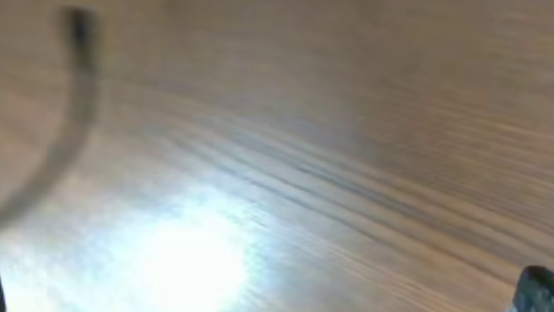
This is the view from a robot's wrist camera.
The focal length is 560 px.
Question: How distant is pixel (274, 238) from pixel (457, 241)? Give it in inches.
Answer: About 4.6 in.

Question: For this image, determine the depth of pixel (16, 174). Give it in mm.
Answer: It's 586 mm away.

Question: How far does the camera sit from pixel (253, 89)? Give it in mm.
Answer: Maybe 341 mm.

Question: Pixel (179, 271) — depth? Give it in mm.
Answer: 414 mm from the camera.

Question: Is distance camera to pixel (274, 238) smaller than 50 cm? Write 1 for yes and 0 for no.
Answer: 1

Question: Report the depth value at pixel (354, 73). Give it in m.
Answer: 0.291 m or so.

